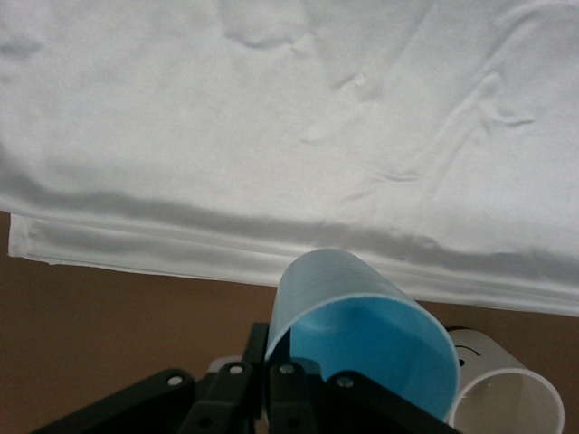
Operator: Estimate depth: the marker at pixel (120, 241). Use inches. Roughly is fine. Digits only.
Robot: Marker not visible
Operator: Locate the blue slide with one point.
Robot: Blue slide not found
